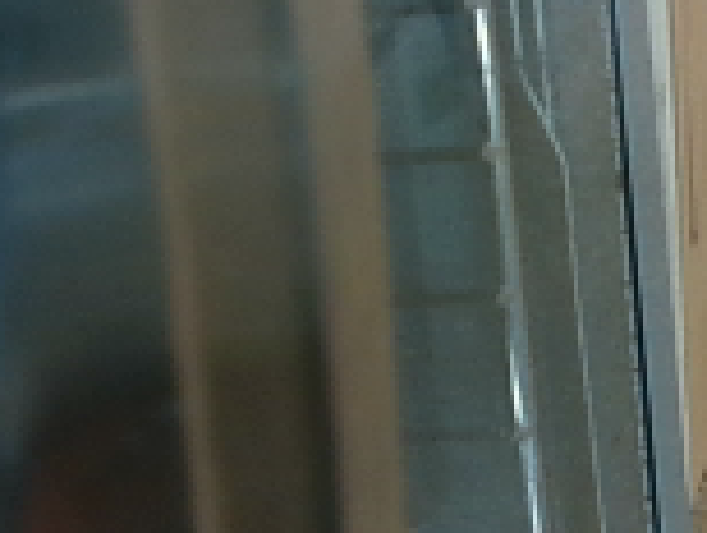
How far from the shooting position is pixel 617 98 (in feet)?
0.70

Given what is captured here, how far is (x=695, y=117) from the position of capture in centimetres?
25.6

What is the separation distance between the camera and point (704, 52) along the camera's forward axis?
27.2 cm

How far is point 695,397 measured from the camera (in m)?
0.25

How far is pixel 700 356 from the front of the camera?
259 millimetres
